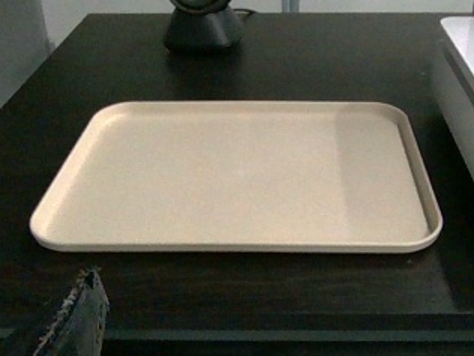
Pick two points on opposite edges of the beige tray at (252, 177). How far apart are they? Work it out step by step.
Actual span ≈ 30.3 cm
Opposite edges: (56, 177), (426, 177)
Span in pixels = 426 - 56 = 370 px
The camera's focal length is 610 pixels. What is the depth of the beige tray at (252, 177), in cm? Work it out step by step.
Distance from the camera = focal length * actual span / span in pixels = 610 * 30.3 / 370 = 50.0 cm
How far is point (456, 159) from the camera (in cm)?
53.4
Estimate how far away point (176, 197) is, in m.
0.49
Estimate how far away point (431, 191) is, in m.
0.47
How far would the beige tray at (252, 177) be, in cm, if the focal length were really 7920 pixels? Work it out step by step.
Distance from the camera = focal length * actual span / span in pixels = 7920 * 30.3 / 370 = 648.6 cm
